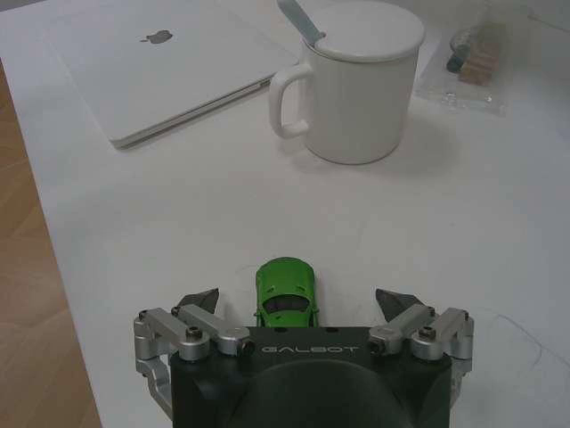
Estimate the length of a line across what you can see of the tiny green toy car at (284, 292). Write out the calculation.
True span ≈ 3.5 cm
Edge pixels: (256, 292), (314, 292)
Span in the image = 314 - 256 = 58 px
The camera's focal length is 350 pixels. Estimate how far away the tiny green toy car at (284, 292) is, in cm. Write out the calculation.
Depth = focal length × true span / span in the image = 350 × 3.5 / 58 = 21.1 cm
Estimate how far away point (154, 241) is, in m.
0.261
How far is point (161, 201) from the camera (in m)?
0.284
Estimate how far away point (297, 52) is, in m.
0.406
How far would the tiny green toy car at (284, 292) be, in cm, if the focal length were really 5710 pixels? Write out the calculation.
Depth = focal length × true span / span in the image = 5710 × 3.5 / 58 = 344.6 cm
